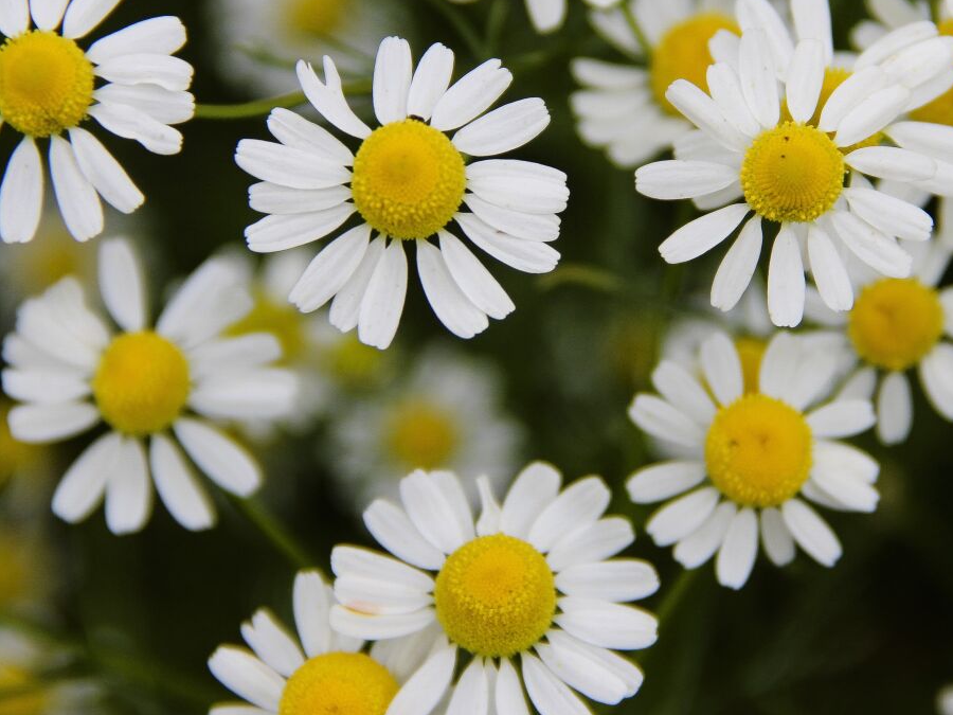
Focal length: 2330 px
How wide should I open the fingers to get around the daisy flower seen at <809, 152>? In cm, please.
2.2 cm
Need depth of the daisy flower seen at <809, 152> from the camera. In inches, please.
5.6 in
